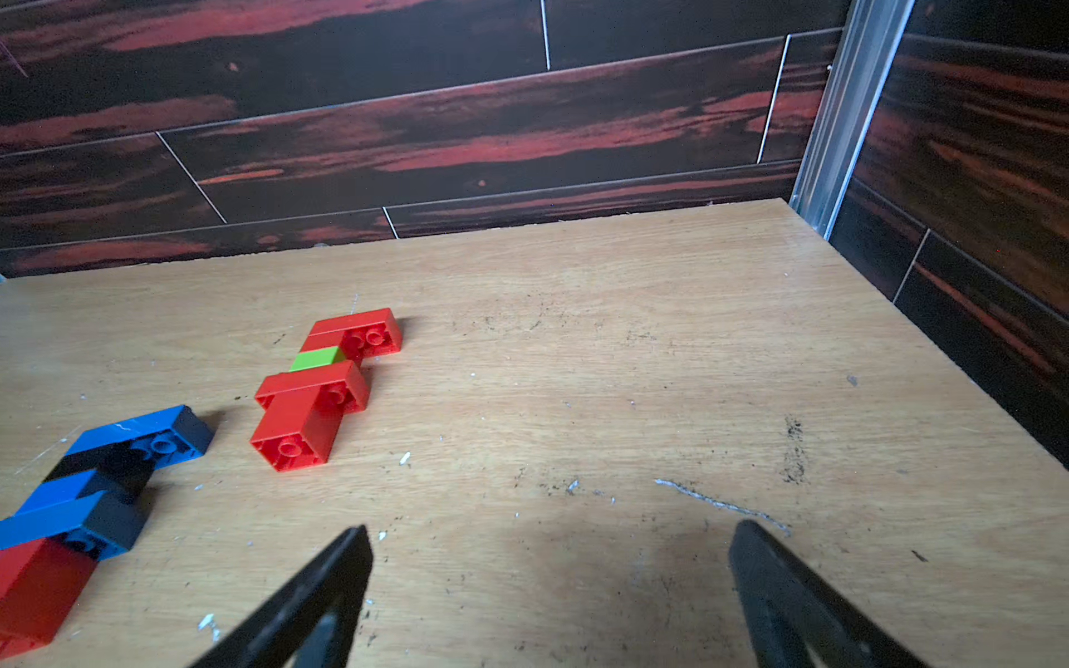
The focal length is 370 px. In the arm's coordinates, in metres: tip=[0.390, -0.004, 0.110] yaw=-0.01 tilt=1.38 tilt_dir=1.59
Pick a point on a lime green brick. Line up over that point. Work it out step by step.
Lime green brick: at (317, 358)
Where the gripper would land: (570, 665)
Gap right in the image ≈ -0.175 m
Gap up in the image ≈ 0.160 m
Image right, in the arm's axes = (cos(yaw), sin(yaw)) = (cos(-0.01), sin(-0.01)) = (1.000, -0.010)
Image up, in the arm's axes = (-sin(yaw), cos(yaw)) = (0.010, 1.000)
Move = gap right · image right + gap up · image up = -0.175 · (1.000, -0.010) + 0.160 · (0.010, 1.000) = (-0.173, 0.162) m
Goal = tip + move = (0.390, -0.004) + (-0.173, 0.162) = (0.217, 0.158) m
Distance to move = √((-0.173)² + 0.162²) = 0.237 m
Lined up before the move (within 0.02 m)? 0.237 ≥ 0.02, so no
